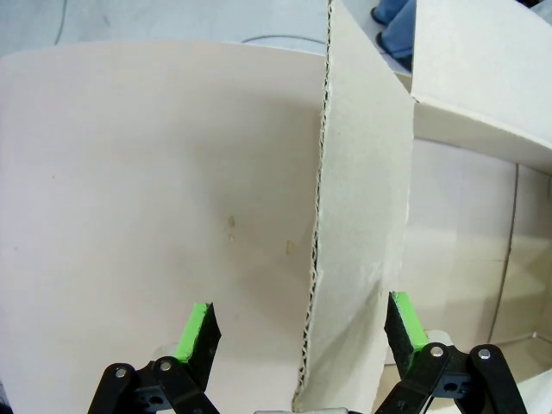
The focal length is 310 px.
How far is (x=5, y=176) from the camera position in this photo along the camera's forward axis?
0.248 metres

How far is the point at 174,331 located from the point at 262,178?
17.0 centimetres

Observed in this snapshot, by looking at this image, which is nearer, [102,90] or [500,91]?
[500,91]

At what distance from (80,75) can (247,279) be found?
265 millimetres

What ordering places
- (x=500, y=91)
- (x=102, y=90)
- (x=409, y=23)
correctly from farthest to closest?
(x=409, y=23) > (x=102, y=90) > (x=500, y=91)

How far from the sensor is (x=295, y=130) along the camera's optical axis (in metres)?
0.281

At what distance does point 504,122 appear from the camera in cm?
19.9

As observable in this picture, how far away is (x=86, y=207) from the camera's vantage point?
0.263 metres

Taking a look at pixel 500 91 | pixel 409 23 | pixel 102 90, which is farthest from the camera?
pixel 409 23

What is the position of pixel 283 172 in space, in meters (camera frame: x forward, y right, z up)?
(0.282, 0.007, 0.035)

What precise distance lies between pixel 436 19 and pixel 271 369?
34.7cm

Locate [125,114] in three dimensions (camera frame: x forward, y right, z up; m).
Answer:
(0.262, -0.141, 0.092)

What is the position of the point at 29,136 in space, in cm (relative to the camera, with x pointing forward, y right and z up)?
(25.0, -25.8, 7.9)

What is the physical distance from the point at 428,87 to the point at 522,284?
0.324 meters

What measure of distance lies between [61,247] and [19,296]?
0.093 m

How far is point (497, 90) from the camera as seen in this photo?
19.3 centimetres

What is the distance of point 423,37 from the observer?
0.182 metres

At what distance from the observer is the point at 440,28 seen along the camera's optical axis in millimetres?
180

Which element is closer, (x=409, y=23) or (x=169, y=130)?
(x=169, y=130)

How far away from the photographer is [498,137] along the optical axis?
22.5 cm

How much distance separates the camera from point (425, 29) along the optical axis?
7.11 inches

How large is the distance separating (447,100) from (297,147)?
139 mm
